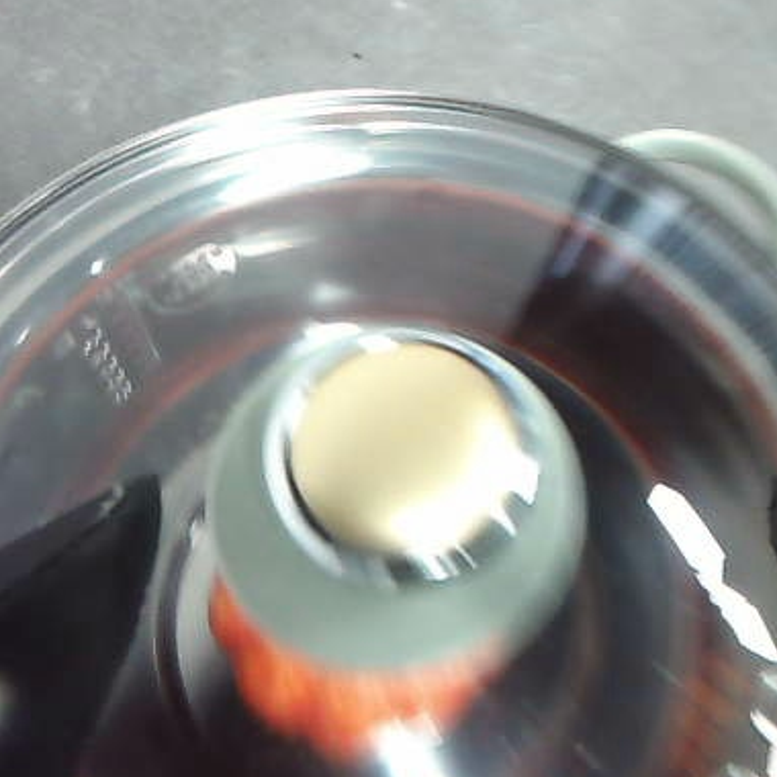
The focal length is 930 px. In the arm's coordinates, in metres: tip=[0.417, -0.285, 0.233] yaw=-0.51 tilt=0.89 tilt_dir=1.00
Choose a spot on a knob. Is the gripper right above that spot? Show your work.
Knob: pixel (405, 456)
Where the gripper would land: (458, 556)
Offset right in the picture ≈ -0.010 m
Offset up in the picture ≈ 0.015 m
Picture right, in the arm's axes = (cos(yaw), sin(yaw)) = (cos(-0.51), sin(-0.51)) = (0.873, -0.488)
Picture up, in the arm's axes = (-sin(yaw), cos(yaw)) = (0.488, 0.873)
Move = offset right · picture right + offset up · picture up = -0.010 · (0.873, -0.488) + 0.015 · (0.488, 0.873) = (-0.001, 0.018) m
New position = tip + move = (0.417, -0.285) + (-0.001, 0.018) = (0.416, -0.267) m
Length of the move = √((-0.001)² + 0.018²) = 0.018 m
Lined up (within 0.02 m)? 0.018 < 0.02, so yes
